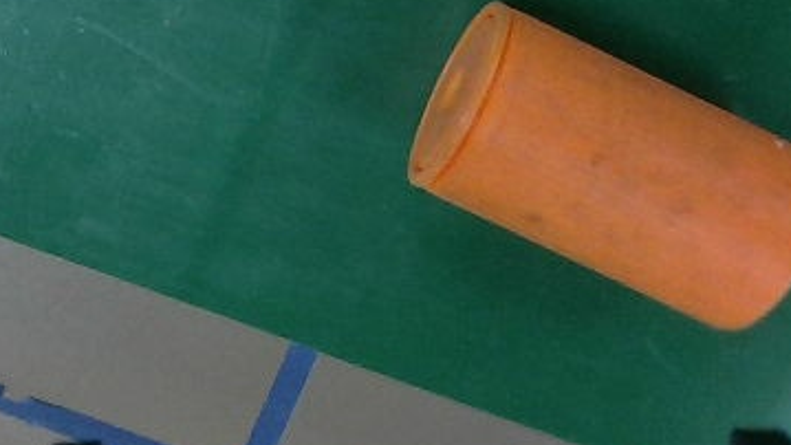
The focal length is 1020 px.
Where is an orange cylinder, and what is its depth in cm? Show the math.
Pixel: (547, 135)
Edges: (578, 261), (664, 83)
Span in the image = √((664 - 578)² + (261 - 83)²) = 198 px
True span ≈ 4.5 cm
Depth = focal length × true span / span in the image = 1020 × 4.5 / 198 = 23.2 cm
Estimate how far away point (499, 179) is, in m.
0.22
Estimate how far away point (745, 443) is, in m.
0.14
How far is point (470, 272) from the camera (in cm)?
26.4
